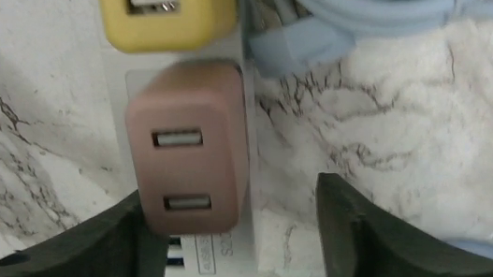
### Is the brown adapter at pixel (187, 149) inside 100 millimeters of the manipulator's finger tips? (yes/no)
yes

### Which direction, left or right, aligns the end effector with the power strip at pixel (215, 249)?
left

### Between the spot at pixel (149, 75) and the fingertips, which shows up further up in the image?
the spot at pixel (149, 75)

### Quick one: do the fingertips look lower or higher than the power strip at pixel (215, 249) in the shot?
higher

